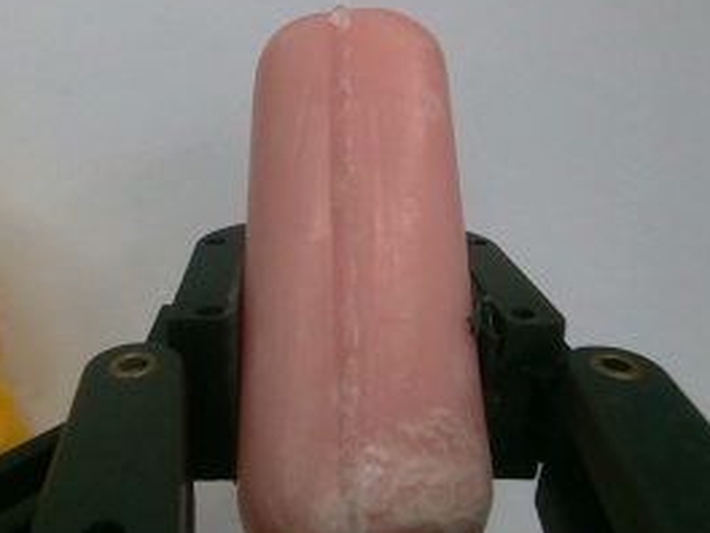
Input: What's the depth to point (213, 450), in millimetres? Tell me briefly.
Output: Along the camera's viewing axis, point (213, 450) is 80 mm out.
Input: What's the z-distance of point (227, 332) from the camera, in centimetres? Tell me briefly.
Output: Point (227, 332) appears at a camera distance of 7.7 cm.
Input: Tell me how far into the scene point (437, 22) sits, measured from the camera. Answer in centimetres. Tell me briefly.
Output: The depth of point (437, 22) is 29.3 cm.
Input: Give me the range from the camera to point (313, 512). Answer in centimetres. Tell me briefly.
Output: Along the camera's viewing axis, point (313, 512) is 6.9 cm out.
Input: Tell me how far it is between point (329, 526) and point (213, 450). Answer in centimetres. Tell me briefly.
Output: Between point (329, 526) and point (213, 450), the distance is 2.1 cm.
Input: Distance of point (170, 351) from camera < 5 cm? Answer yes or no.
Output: no
